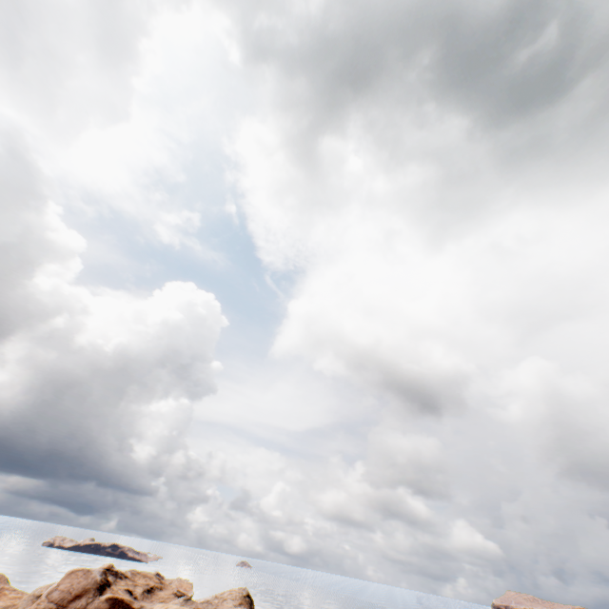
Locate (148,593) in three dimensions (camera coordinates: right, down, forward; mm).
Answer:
(-23822, 44221, 46625)

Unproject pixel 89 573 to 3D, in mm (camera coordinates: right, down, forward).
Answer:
(-25501, 31947, 36188)

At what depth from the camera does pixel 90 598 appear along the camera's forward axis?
33875 mm

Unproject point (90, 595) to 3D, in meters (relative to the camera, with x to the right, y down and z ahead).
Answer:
(-23.94, 32.58, 34.12)

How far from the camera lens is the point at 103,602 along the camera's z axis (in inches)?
1318

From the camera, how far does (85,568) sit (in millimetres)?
36594

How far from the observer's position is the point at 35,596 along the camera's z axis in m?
35.0

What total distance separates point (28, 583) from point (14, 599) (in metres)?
54.4

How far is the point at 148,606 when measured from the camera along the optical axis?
1374 inches

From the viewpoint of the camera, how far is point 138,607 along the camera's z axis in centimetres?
3369

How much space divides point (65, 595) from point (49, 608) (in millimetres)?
1409

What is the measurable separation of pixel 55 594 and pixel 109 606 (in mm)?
6923

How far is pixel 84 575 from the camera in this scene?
35.9 metres

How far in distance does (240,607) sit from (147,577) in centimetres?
2669

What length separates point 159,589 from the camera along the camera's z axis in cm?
4909

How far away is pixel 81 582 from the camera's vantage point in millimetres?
35219
